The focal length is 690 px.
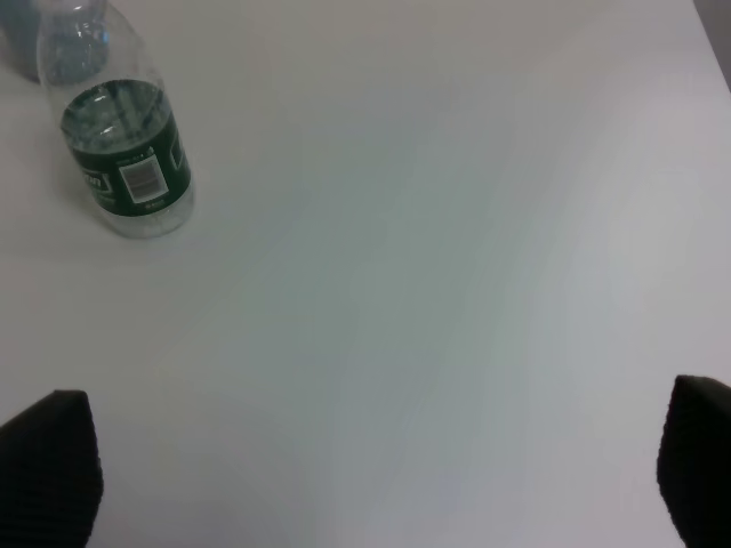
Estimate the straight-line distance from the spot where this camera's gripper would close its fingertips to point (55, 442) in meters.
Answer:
0.053

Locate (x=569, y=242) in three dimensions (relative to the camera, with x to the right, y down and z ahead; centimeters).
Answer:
(12.2, -2.1, 40.7)

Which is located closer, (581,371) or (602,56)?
(581,371)

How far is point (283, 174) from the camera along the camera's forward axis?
0.437m

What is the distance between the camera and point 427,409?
0.344 meters

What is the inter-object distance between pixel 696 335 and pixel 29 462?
353 mm

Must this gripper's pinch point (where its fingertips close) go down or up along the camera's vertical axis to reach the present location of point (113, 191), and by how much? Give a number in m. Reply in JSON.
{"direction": "up", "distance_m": 0.077}

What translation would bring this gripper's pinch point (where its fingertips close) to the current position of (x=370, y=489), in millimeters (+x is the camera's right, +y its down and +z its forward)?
(-1, 67, 200)

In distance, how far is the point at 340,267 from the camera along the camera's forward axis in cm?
39.5

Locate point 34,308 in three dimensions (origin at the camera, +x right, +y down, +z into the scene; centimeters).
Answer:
(-17.8, 1.6, 37.7)

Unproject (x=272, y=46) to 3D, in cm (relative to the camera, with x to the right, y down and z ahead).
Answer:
(-6.7, -17.2, 51.2)

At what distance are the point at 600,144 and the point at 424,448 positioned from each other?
9.62 inches

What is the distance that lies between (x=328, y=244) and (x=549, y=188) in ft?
0.473

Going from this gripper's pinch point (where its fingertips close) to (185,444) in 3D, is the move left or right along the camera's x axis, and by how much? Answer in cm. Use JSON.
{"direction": "left", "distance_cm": 9.0}

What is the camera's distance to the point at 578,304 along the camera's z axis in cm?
38.1

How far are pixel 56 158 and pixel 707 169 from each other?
41.4 centimetres

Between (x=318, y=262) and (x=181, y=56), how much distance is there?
21.4 cm

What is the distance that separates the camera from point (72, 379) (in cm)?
35.2

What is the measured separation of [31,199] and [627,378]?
0.358 metres

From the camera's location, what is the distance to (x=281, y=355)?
0.361 m

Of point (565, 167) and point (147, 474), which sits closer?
point (147, 474)

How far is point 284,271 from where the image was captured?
39.3cm

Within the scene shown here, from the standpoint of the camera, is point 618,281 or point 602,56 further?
point 602,56

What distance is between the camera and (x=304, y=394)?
348mm

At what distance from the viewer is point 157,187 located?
1.224 ft
